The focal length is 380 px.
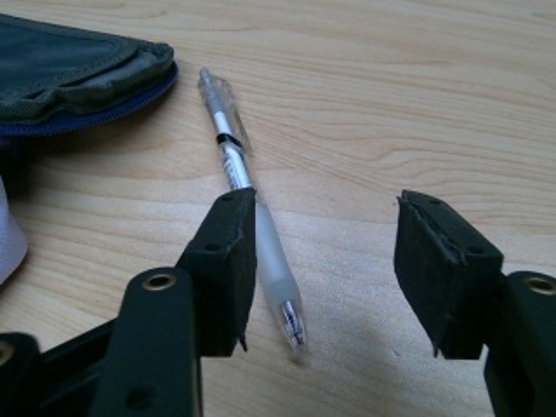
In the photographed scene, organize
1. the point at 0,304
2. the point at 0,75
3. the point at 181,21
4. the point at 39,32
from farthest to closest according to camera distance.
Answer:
the point at 181,21 > the point at 39,32 > the point at 0,75 > the point at 0,304

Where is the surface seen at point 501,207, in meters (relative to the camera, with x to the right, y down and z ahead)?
(0.089, 0.000, 0.146)

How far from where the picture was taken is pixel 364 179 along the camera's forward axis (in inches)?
6.26

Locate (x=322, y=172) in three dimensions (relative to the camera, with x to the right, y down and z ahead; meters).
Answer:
(0.019, -0.015, 0.163)

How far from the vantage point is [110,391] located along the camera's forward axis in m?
0.05

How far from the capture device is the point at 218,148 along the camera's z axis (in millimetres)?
175

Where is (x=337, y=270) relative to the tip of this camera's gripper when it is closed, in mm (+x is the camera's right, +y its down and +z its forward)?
(8, 16, 26)

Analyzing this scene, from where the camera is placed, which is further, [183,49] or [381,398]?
[183,49]

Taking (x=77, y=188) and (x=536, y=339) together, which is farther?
(x=77, y=188)

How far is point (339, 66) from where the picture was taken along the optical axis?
201 millimetres

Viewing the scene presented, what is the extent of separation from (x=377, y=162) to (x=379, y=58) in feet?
0.24

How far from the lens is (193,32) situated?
23.0 centimetres

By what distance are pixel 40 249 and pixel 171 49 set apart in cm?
11.2

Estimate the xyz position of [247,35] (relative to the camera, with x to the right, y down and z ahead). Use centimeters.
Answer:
(-1.8, -10.2, 22.3)

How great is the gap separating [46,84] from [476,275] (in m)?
0.17

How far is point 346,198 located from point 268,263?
0.04 meters

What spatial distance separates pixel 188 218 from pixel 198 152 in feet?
0.12

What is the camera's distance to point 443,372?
0.379 feet

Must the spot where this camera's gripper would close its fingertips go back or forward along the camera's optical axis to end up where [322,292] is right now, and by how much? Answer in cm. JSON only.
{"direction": "forward", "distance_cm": 2.2}

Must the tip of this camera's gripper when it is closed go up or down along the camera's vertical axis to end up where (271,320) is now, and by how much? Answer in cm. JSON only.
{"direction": "down", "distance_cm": 3.2}

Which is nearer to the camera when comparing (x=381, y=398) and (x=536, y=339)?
(x=536, y=339)

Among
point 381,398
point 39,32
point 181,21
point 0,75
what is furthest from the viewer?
point 181,21

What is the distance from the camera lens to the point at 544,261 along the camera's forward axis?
0.434ft

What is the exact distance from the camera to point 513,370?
0.204ft

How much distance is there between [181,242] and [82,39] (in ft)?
0.42

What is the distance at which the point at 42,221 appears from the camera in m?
0.16

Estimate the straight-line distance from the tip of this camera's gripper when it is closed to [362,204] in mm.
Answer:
46
